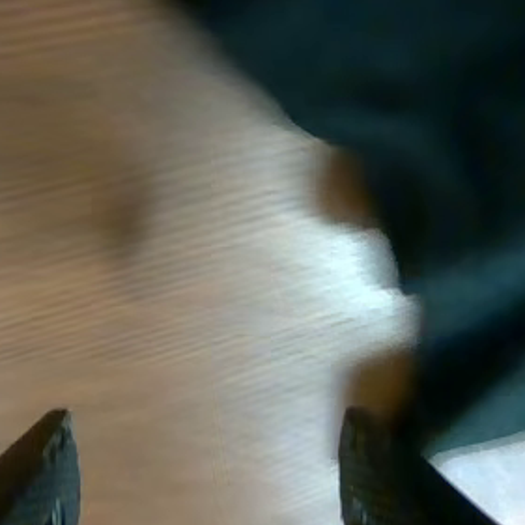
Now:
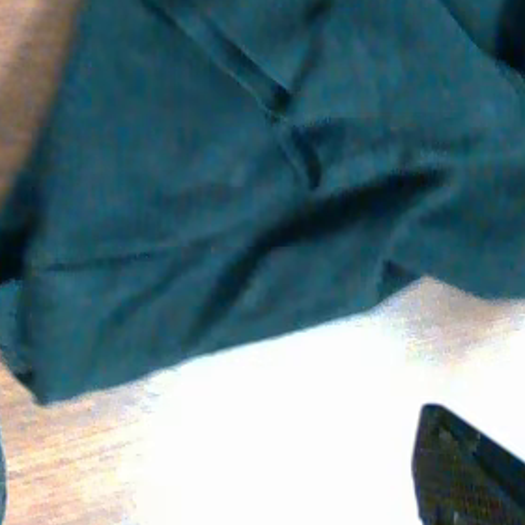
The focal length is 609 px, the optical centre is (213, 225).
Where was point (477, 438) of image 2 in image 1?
on the gripper
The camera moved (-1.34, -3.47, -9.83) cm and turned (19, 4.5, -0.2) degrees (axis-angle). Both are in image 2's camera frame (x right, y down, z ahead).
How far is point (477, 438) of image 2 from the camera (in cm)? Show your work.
Same point in image 1: it moves with the camera, so can't triangulate
Estimated depth ≈ 7.9 cm
